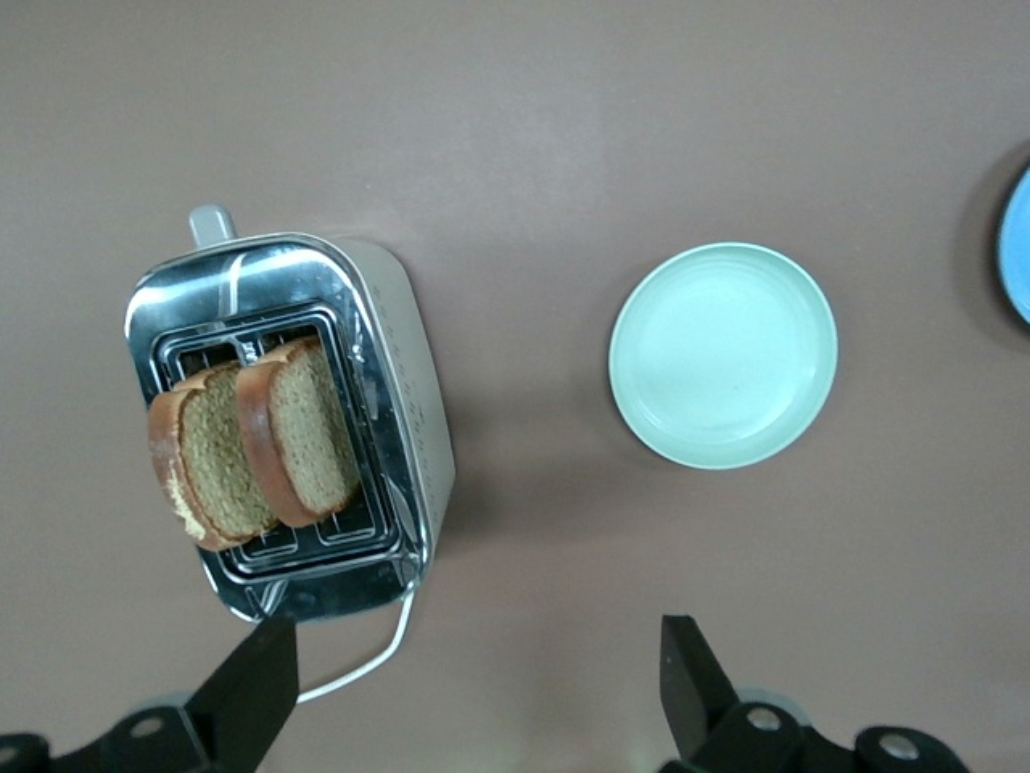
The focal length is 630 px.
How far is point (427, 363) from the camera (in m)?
0.515
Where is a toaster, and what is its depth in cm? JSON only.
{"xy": [234, 298], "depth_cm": 36.4}
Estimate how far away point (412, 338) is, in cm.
47.6
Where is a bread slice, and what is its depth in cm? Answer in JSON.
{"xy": [298, 450], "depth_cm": 35.9}
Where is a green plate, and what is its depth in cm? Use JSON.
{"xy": [725, 338], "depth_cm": 55.0}
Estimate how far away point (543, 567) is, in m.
0.603
